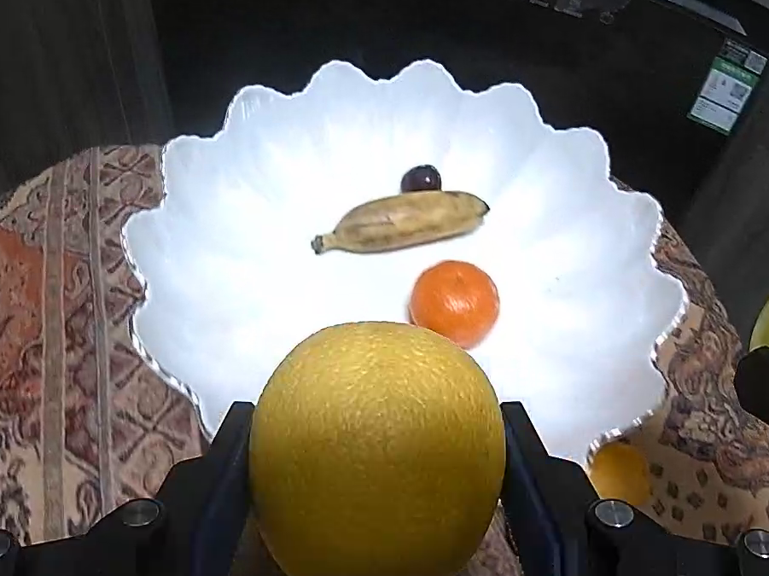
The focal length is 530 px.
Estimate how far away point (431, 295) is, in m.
0.262
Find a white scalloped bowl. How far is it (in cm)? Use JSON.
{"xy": [236, 287], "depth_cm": 28.6}
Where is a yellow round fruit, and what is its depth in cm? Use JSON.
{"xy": [379, 429], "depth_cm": 9.2}
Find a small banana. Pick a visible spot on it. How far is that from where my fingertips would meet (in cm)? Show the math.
Where the fingertips would meet: pixel (373, 416), depth ~ 13.1 cm
Small banana: pixel (435, 213), depth ~ 30.5 cm
Forward = object depth - fingertip depth = 30.5 - 13.1 = 17.4 cm
Right of the fingertips ~ 3.6 cm
Down from the fingertips ~ -7.3 cm
Distance = sqrt(forward**2 + right**2 + down**2) = sqrt(17.4**2 + 3.6**2 + (-7.3)**2) = 19.2 cm
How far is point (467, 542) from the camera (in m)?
0.093
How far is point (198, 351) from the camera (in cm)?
23.4
